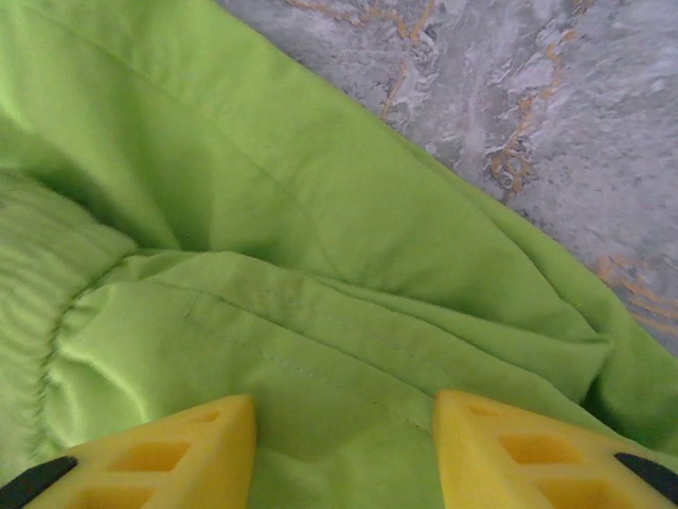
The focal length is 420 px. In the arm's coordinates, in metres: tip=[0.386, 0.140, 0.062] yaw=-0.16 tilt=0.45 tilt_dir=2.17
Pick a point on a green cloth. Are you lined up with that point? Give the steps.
Green cloth: at (267, 248)
Going straight down, the gripper lands at: (346, 409)
Offset right in the picture ≈ -0.031 m
Offset up in the picture ≈ 0.034 m
Picture right, in the arm's axes = (cos(yaw), sin(yaw)) = (cos(-0.16), sin(-0.16)) = (0.987, -0.159)
Picture up, in the arm's axes = (-sin(yaw), cos(yaw)) = (0.159, 0.987)
Move = offset right × picture right + offset up × picture up = -0.031 × (0.987, -0.159) + 0.034 × (0.159, 0.987) = (-0.025, 0.038) m
Goal = tip + move = (0.386, 0.140) + (-0.025, 0.038) = (0.361, 0.178) m
Length of the move = √((-0.025)² + 0.038²) = 0.045 m
Lined up (within 0.02 m)? 0.045 ≥ 0.02, so no
